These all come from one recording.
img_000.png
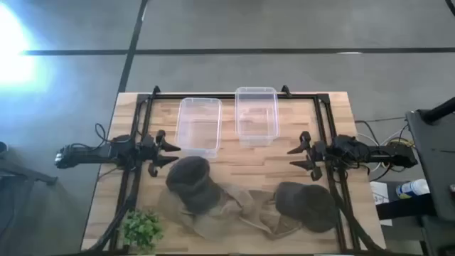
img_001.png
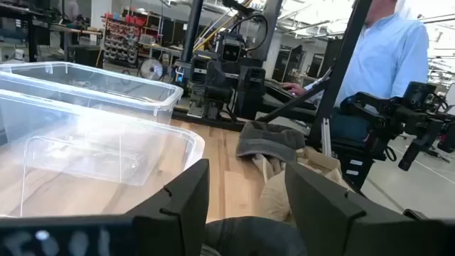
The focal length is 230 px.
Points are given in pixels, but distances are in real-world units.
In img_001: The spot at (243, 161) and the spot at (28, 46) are 403.8 cm apart.
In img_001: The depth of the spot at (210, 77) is 68.0 cm.
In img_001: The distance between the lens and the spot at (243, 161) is 50.2 cm.
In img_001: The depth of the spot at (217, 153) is 50.7 cm.
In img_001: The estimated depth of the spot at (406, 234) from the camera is 4.4 cm.
